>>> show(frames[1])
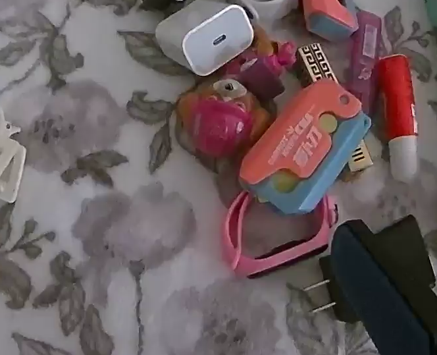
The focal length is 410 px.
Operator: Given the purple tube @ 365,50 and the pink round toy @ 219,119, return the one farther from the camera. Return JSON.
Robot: {"result": "purple tube"}
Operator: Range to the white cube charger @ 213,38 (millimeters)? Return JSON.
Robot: {"result_mm": 205}
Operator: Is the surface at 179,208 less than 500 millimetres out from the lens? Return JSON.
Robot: {"result": true}
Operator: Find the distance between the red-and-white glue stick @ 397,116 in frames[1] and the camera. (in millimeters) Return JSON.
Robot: {"result_mm": 219}
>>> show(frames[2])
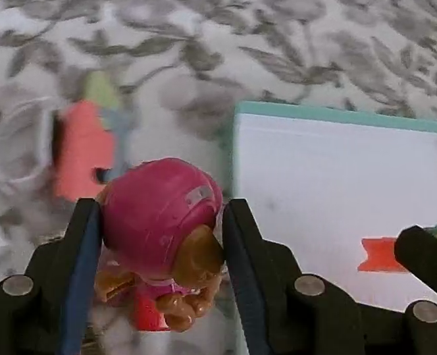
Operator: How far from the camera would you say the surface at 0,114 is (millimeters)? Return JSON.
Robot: {"result_mm": 246}
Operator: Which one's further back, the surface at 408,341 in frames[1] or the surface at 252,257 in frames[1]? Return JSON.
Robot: {"result": "surface at 252,257 in frames[1]"}
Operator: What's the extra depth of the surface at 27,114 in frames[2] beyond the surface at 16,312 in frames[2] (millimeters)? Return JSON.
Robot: {"result_mm": 163}
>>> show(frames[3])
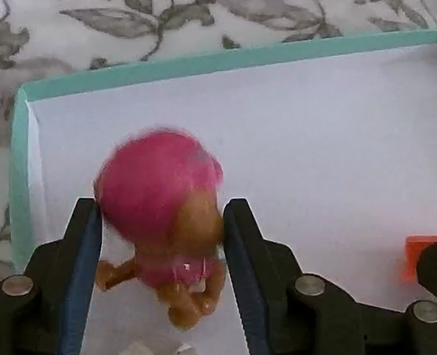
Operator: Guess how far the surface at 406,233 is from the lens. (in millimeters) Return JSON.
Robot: {"result_mm": 199}
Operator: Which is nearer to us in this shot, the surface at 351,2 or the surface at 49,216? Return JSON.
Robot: {"result": "surface at 49,216"}
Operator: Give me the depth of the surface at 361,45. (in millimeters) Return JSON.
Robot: {"result_mm": 216}
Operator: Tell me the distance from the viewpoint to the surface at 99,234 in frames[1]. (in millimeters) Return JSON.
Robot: {"result_mm": 209}
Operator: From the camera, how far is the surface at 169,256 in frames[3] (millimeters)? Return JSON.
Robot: {"result_mm": 115}
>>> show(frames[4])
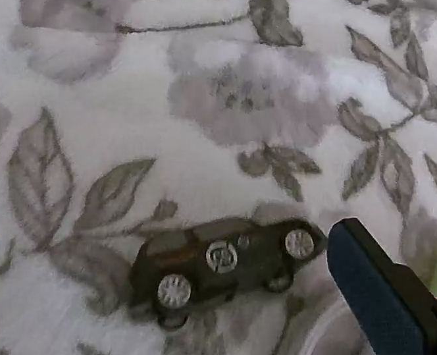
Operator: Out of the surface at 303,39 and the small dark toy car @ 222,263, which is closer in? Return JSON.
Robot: {"result": "small dark toy car @ 222,263"}
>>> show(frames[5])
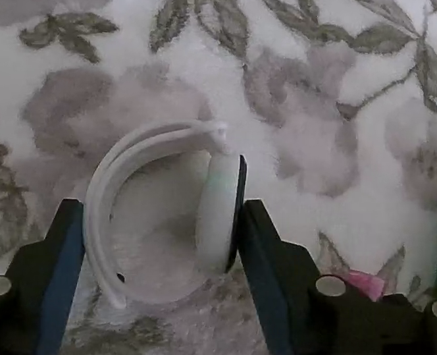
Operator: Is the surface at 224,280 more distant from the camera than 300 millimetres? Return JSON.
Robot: {"result": false}
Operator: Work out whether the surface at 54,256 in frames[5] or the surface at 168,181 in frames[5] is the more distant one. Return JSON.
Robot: {"result": "surface at 168,181 in frames[5]"}
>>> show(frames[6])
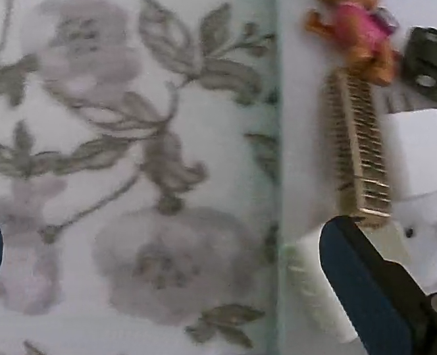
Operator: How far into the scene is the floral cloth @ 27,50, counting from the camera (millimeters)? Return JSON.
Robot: {"result_mm": 198}
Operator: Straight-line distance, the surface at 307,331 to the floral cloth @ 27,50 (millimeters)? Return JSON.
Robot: {"result_mm": 209}
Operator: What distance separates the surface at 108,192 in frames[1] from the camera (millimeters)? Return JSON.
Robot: {"result_mm": 216}
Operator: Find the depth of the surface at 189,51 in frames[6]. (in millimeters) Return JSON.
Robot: {"result_mm": 208}
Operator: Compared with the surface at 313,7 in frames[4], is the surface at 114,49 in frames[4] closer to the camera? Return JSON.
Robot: {"result": true}
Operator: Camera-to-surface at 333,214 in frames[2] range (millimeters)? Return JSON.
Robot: {"result_mm": 286}
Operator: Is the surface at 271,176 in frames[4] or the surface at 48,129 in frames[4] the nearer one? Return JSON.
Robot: {"result": "surface at 48,129 in frames[4]"}
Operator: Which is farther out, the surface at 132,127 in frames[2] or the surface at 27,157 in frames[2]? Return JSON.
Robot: {"result": "surface at 132,127 in frames[2]"}
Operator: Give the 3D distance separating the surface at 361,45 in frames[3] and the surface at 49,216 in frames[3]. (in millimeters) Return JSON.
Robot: {"result_mm": 190}
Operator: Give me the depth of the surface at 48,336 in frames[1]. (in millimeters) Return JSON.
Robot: {"result_mm": 192}
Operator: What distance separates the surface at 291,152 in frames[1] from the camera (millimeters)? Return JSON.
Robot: {"result_mm": 189}
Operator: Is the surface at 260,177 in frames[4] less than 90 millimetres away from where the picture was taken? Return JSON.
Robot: {"result": false}
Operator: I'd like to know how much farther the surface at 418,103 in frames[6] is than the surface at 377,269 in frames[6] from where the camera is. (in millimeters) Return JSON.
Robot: {"result_mm": 123}
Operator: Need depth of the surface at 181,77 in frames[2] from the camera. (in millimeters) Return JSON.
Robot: {"result_mm": 297}
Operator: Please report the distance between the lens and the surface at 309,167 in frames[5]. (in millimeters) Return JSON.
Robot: {"result_mm": 162}
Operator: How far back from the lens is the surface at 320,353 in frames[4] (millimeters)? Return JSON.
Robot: {"result_mm": 160}
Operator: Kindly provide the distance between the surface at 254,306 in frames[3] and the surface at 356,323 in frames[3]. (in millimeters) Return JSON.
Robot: {"result_mm": 23}
